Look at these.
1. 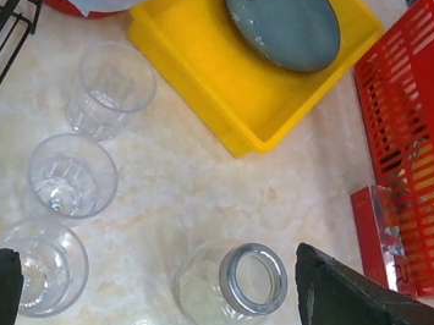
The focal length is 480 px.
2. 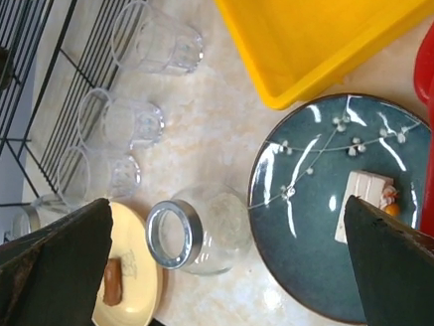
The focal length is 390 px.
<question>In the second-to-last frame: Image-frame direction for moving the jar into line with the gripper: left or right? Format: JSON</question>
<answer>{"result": "left"}</answer>
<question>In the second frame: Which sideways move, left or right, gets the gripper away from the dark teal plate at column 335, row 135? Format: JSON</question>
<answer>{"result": "left"}</answer>
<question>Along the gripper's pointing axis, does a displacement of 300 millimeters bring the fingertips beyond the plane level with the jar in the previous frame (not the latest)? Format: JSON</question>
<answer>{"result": true}</answer>
